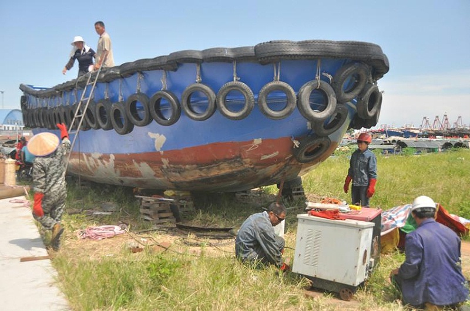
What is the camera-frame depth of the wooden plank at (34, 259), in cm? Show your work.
Edges: (19, 259), (49, 256)
True size parallel to the image plane ≈ 30.9 cm
Apparent size = √((49 − 19)² + (259 − 256)²) = 30 px
Focal length ≈ 410 px
Depth = focal length × true size / apparent size = 410 × 30.9 / 30 = 422.3 cm
